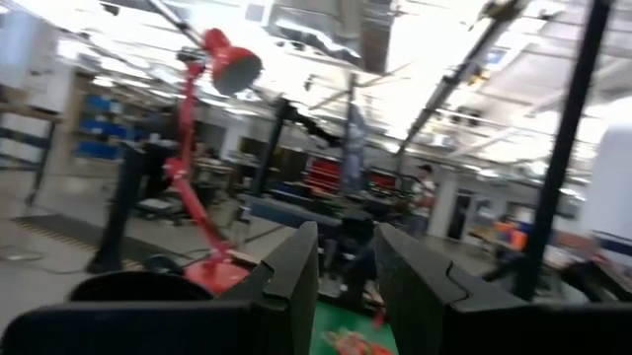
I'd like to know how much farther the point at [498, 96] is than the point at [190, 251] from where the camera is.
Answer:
0.60 m
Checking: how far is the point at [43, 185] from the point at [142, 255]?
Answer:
2.05 m
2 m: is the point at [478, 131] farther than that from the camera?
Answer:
yes
